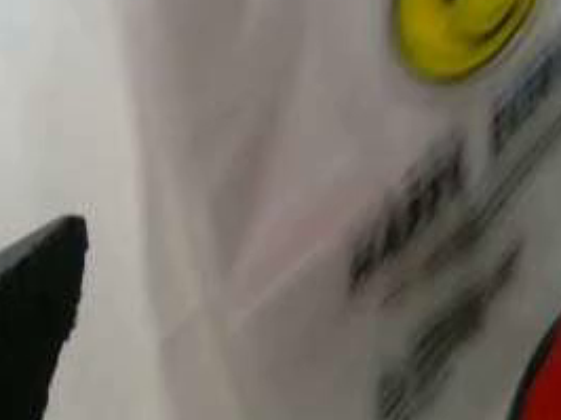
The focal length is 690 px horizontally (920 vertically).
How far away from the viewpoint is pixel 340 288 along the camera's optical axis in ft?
0.940

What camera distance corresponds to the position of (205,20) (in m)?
0.221

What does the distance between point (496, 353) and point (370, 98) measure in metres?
0.147

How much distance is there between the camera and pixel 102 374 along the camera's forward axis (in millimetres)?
316

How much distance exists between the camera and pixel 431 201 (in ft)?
0.998

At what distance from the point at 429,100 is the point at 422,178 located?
0.025 meters

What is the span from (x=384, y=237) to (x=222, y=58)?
0.333ft

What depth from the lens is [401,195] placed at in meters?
0.294

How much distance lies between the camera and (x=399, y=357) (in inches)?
12.61

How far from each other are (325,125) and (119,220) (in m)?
0.097

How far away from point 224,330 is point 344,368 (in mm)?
67

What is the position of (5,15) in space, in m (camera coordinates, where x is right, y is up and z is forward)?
(-0.102, 0.054, 0.258)

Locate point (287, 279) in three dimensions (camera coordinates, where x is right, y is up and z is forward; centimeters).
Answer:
(0.3, -2.1, 27.0)

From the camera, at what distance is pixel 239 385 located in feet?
0.872

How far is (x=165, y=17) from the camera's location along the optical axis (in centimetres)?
20.7

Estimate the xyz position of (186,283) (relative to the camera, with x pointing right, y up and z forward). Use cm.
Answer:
(-3.3, -1.9, 24.0)

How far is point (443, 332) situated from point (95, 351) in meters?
0.166

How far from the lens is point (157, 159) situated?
0.710 feet
